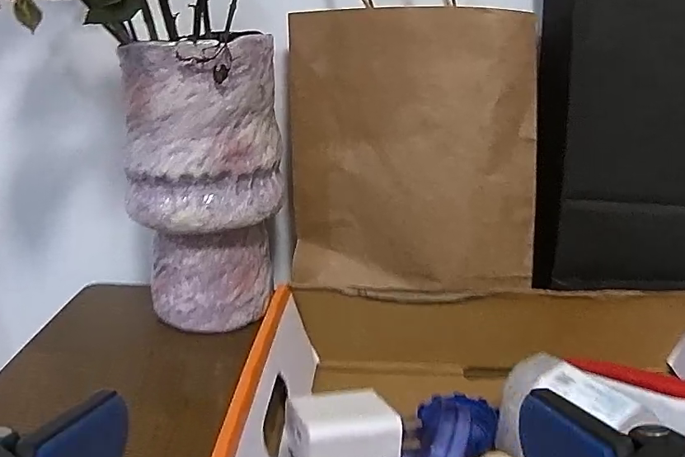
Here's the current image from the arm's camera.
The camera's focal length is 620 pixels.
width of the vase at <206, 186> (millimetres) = 125
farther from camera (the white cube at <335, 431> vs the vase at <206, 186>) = vase
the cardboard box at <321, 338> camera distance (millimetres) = 441
